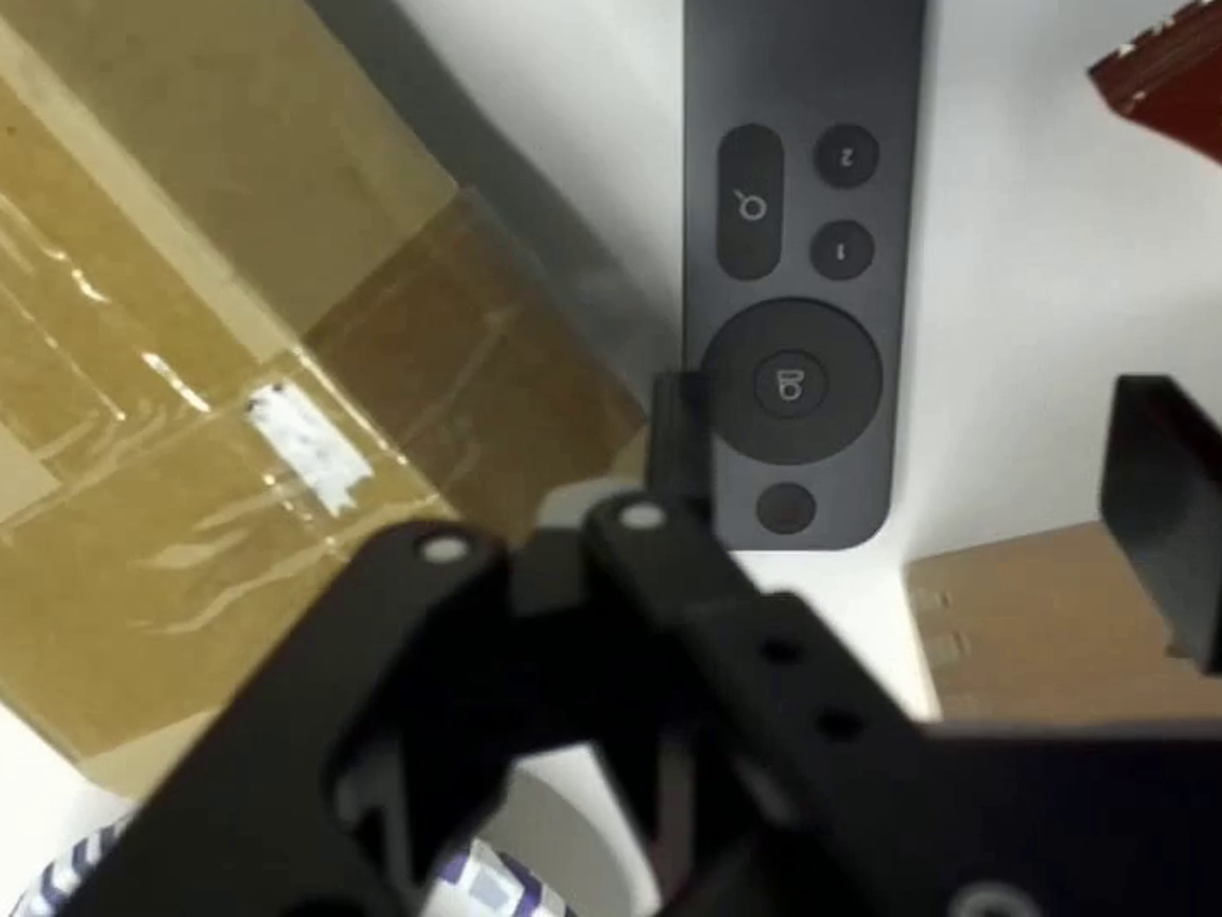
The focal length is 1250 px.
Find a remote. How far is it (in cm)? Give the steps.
Position in the image: (806, 40)
Opposite edges: (682, 221), (910, 221)
Apparent size = 910 - 682 = 228 px
Actual size ≈ 4.6 cm
Distance from the camera = focal length · actual size / apparent size = 1250 · 4.6 / 228 = 25.2 cm
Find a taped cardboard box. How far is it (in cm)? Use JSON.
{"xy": [144, 101], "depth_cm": 17.8}
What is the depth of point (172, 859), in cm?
8.1
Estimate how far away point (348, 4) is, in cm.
24.5
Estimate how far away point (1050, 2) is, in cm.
24.2
